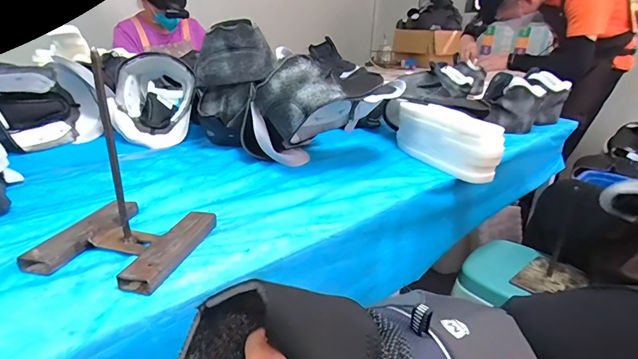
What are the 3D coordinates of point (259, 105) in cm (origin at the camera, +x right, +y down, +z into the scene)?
(-11.5, -14.3, 76.2)

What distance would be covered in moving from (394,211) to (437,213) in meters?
0.171

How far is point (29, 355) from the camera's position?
339 millimetres

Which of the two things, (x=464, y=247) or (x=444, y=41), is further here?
(x=444, y=41)

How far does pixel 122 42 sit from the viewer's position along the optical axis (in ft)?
5.759

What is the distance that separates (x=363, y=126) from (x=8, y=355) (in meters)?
0.874

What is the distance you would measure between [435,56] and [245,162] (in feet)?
7.447

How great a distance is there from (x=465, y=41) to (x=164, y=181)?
5.007 feet

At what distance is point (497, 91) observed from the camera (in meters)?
1.129

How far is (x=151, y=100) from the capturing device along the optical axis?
3.319 feet

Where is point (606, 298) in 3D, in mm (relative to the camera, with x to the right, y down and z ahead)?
(529, 218, 721)

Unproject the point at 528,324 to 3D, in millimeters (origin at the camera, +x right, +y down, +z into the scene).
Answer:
(390, 271, 730)

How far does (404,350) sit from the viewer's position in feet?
0.777

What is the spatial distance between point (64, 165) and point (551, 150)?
129.2 centimetres

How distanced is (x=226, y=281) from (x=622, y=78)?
78.51 inches

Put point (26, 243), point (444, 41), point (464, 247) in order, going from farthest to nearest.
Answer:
point (444, 41) → point (464, 247) → point (26, 243)

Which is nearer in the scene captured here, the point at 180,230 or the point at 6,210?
the point at 180,230

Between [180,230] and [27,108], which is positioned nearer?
[180,230]

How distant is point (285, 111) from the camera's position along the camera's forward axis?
2.324 feet

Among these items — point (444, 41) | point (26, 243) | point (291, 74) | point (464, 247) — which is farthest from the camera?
point (444, 41)

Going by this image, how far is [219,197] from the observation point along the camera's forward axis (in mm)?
662

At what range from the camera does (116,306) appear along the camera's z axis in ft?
1.312

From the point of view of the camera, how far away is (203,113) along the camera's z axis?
85.6cm
